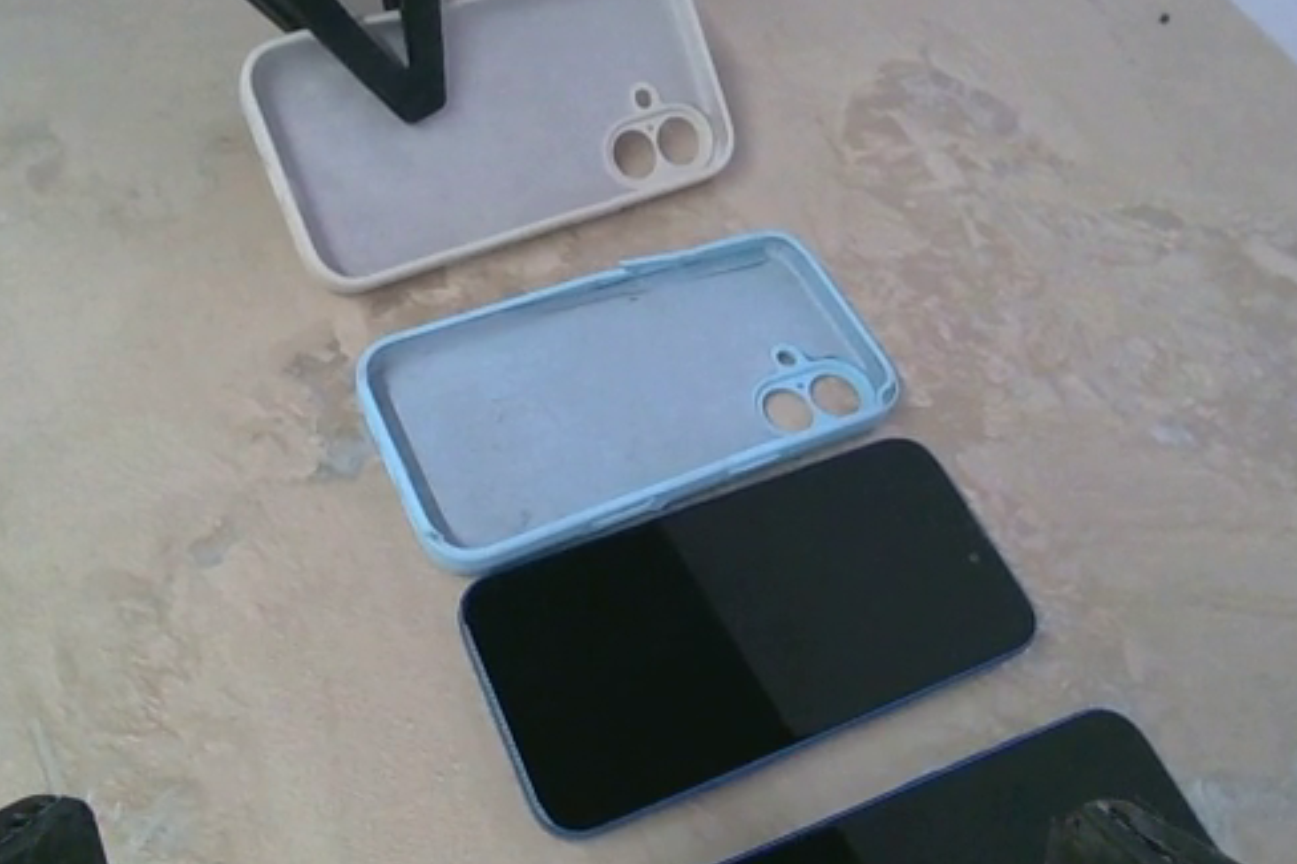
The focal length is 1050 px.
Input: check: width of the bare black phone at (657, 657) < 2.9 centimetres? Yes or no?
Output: No
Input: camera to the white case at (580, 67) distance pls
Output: 34.8 centimetres
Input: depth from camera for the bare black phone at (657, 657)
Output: 26.4 centimetres
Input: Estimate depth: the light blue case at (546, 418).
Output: 29.9 centimetres
